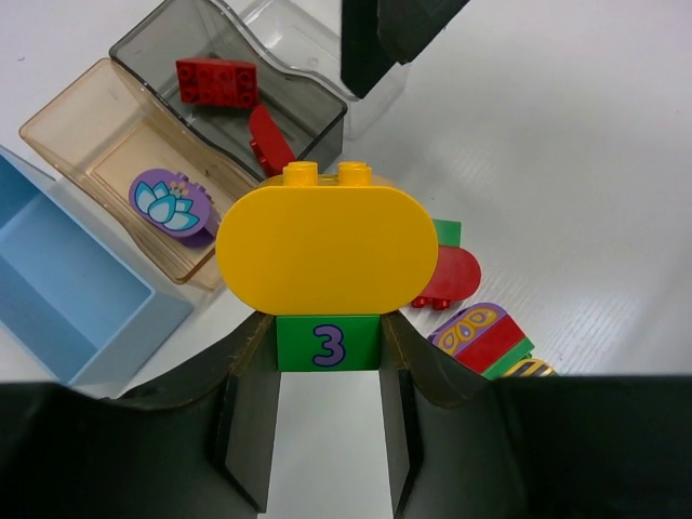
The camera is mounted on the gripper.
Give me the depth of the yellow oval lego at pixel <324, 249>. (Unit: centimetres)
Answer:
Its depth is about 12 centimetres.
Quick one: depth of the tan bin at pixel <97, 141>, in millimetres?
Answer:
340 millimetres from the camera.
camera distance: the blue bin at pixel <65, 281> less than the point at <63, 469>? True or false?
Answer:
False.
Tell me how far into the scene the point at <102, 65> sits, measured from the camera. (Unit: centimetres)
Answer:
Around 29 centimetres.
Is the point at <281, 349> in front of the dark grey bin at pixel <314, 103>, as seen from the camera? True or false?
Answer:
True.
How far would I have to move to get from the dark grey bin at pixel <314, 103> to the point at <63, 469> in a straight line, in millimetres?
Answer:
Somewhere around 320 millimetres.
